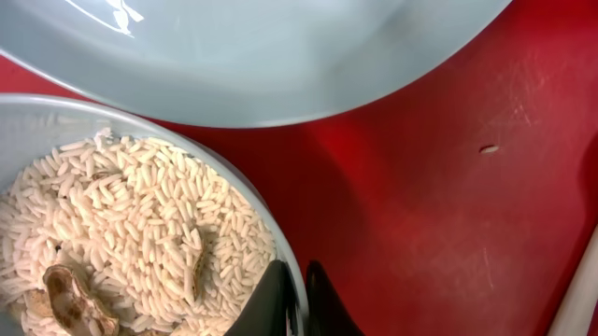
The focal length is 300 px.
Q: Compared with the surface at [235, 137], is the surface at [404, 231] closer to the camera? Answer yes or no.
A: No
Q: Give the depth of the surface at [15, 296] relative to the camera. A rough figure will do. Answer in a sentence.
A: That's 99 millimeters.
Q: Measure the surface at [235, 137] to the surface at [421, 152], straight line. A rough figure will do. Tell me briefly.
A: 70 millimeters
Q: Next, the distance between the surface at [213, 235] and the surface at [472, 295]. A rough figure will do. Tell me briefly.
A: roughly 126 millimeters
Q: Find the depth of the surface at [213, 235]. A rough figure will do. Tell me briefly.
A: Roughly 103 millimeters from the viewpoint.
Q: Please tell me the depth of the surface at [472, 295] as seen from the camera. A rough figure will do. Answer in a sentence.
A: It's roughly 145 millimeters from the lens.
